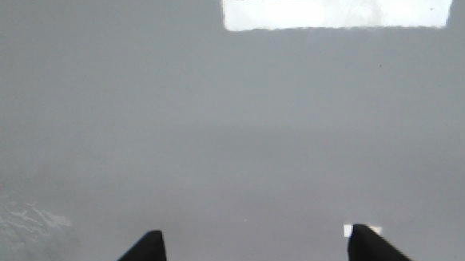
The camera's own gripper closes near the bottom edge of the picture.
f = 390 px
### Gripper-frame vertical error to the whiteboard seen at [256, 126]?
Down: 2.1 cm.

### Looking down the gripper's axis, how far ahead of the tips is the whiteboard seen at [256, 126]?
Roughly 19.8 cm.

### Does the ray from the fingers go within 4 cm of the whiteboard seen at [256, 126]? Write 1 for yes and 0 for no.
1

